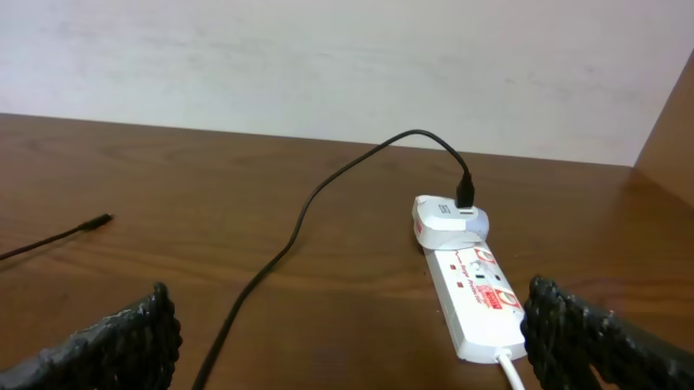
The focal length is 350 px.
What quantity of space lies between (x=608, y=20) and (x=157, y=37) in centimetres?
68.3

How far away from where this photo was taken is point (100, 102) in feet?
1.914

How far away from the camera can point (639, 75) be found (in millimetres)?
563

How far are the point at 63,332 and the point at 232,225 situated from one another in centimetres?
17.1

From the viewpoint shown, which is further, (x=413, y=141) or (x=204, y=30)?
(x=413, y=141)

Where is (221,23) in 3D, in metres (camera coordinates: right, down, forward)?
(-0.183, -0.255, 0.524)

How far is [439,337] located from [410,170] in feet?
0.988

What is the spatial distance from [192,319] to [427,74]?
0.481 metres

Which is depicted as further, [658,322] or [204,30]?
[204,30]

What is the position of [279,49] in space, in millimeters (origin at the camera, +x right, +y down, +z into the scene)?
(-100, -223, 544)

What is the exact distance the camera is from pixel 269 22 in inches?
20.63

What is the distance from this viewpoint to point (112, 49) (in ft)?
1.776

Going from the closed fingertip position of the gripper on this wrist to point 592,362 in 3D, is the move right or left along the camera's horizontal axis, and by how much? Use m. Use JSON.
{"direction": "right", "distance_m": 0.052}

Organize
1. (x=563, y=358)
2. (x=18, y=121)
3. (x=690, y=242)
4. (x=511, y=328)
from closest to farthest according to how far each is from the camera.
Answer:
1. (x=563, y=358)
2. (x=511, y=328)
3. (x=690, y=242)
4. (x=18, y=121)

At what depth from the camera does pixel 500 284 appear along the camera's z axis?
12.20 inches

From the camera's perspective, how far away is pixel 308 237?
0.385m

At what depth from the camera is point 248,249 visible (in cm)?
36.1

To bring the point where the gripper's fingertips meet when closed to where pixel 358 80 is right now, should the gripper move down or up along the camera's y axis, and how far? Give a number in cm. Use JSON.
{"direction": "up", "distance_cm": 21.7}

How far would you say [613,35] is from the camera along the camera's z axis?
534 millimetres

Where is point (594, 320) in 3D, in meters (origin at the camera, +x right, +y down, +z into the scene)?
(0.052, 0.026, 0.072)

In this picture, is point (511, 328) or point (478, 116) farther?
point (478, 116)

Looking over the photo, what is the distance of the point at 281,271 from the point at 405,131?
366 mm

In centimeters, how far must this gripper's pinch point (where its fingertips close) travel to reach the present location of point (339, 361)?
19.0

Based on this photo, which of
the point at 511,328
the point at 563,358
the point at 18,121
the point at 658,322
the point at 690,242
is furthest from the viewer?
the point at 18,121

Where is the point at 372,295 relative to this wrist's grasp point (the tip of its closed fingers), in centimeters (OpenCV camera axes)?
(2.6, 5.8, 22.6)

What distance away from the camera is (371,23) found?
0.526 meters

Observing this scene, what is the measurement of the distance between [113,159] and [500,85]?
0.603 meters
